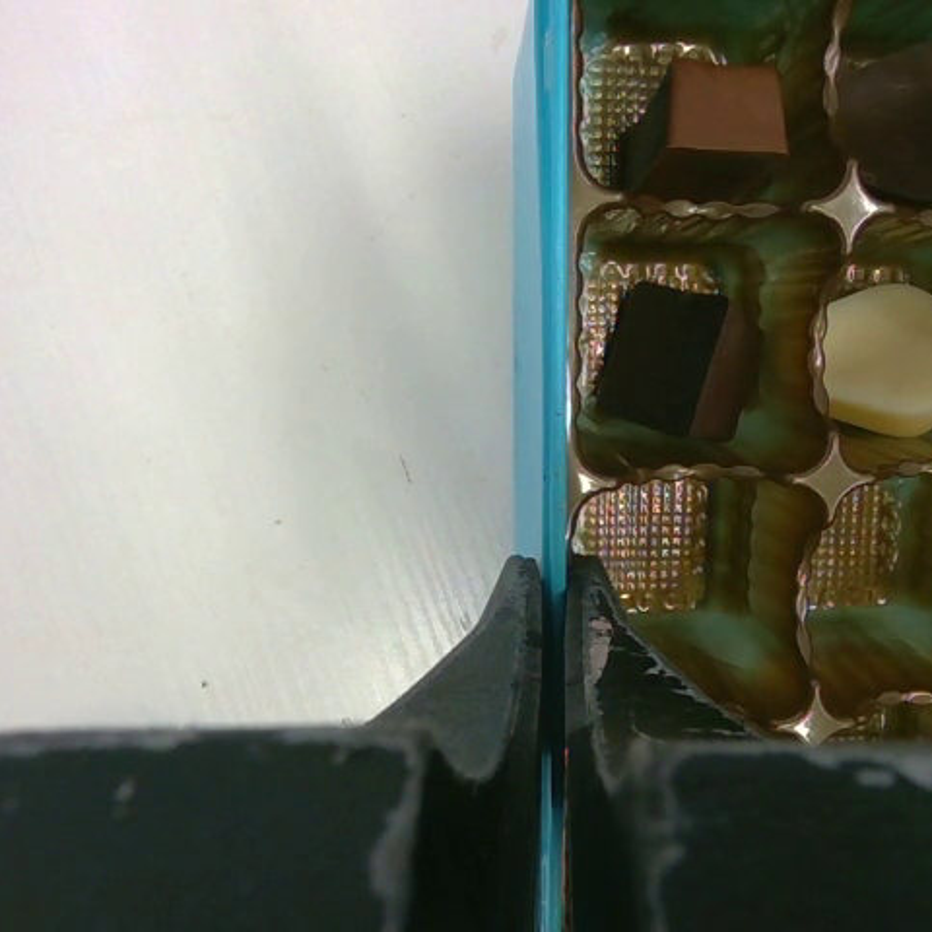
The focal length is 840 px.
<question>Find the true width of the chocolate located at (680, 354). Measure in m. Leave out the unit.</question>
<answer>0.033</answer>
